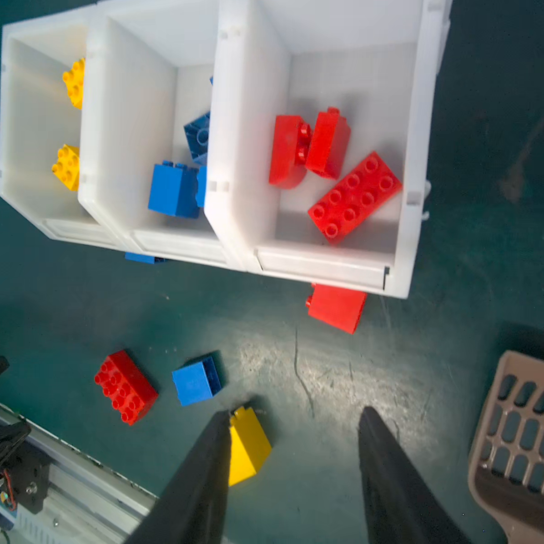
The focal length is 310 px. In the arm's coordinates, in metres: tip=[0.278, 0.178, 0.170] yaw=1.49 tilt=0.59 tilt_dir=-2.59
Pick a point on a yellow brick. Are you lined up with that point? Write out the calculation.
Yellow brick: at (250, 444)
Where the gripper would land: (356, 324)
Offset right in the image ≈ -0.087 m
Offset up in the image ≈ -0.099 m
Image right, in the arm's axes = (cos(yaw), sin(yaw)) = (cos(1.49), sin(1.49)) = (0.081, 0.997)
Image up, in the arm's axes = (-sin(yaw), cos(yaw)) = (-0.997, 0.081)
Move = offset right · image right + offset up · image up = -0.087 · (0.081, 0.997) + (-0.099) · (-0.997, 0.081) = (0.092, -0.095) m
New position = tip + move = (0.278, 0.178) + (0.092, -0.095) = (0.370, 0.083) m
Length of the move = √(0.092² + (-0.095)²) = 0.132 m
Lined up (within 0.02 m)? 0.132 ≥ 0.02, so no
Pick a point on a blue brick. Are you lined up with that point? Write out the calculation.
Blue brick: at (142, 257)
Where the gripper would land: (356, 324)
Offset right in the image ≈ -0.208 m
Offset up in the image ≈ 0.047 m
Image right, in the arm's axes = (cos(yaw), sin(yaw)) = (cos(1.49), sin(1.49)) = (0.081, 0.997)
Image up, in the arm's axes = (-sin(yaw), cos(yaw)) = (-0.997, 0.081)
Move = offset right · image right + offset up · image up = -0.208 · (0.081, 0.997) + 0.047 · (-0.997, 0.081) = (-0.064, -0.204) m
New position = tip + move = (0.278, 0.178) + (-0.064, -0.204) = (0.214, -0.026) m
Length of the move = √((-0.064)² + (-0.204)²) = 0.214 m
Lined up (within 0.02 m)? 0.214 ≥ 0.02, so no
